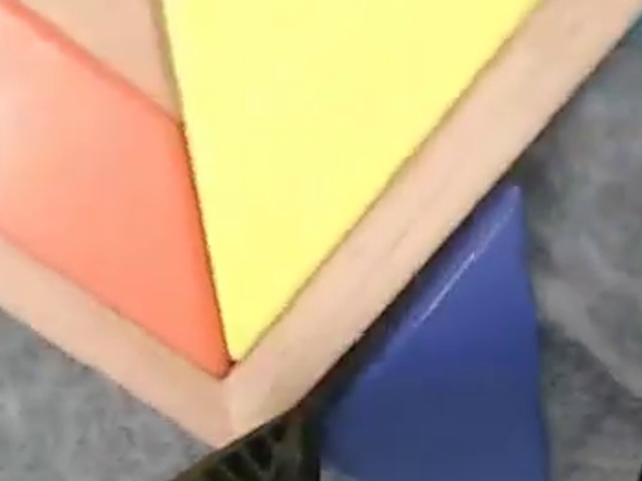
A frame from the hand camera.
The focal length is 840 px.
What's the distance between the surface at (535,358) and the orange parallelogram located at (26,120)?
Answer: 0.073 metres
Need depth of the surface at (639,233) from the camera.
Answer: 0.116 metres
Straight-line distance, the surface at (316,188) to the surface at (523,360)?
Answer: 0.038 metres
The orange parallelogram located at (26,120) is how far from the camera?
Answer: 0.104 metres
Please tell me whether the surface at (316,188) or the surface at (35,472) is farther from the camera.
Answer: The surface at (35,472)
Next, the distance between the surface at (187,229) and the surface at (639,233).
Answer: 0.062 metres
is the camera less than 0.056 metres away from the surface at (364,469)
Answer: No
